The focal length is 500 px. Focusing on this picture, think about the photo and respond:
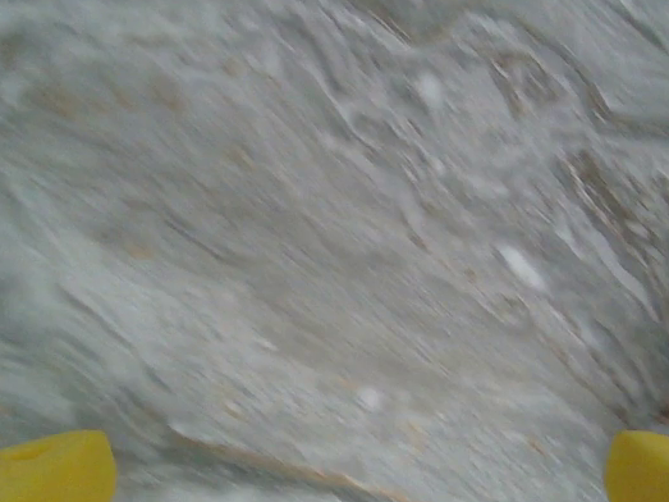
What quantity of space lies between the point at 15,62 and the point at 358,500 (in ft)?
0.783

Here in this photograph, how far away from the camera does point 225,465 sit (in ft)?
0.665

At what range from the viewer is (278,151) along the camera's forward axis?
0.246 metres

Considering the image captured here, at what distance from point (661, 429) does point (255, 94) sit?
0.911 feet

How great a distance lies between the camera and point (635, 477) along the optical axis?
81 millimetres

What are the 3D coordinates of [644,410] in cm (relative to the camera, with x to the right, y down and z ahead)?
(17.7, 9.1, 27.5)

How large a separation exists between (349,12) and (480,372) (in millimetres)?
205

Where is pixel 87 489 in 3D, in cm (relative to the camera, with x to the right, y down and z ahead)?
(-4.3, 4.1, 8.6)

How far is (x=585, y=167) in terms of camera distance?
0.307m

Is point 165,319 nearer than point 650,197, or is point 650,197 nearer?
point 165,319

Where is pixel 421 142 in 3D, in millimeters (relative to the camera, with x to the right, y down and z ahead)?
(47, -58, 273)

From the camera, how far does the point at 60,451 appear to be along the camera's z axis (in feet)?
0.263

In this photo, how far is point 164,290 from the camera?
213mm

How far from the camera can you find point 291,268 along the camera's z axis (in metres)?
0.233

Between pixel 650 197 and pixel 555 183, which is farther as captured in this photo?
pixel 650 197

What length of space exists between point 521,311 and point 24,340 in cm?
23.1

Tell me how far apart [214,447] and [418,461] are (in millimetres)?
93

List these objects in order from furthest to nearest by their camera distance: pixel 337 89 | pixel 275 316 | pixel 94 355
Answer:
pixel 337 89 → pixel 275 316 → pixel 94 355

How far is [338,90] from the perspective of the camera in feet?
0.870

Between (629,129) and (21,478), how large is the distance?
37.1cm

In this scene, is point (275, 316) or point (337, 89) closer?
point (275, 316)

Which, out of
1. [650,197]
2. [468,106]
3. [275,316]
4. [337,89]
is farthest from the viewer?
[650,197]

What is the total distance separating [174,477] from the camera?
0.196 m
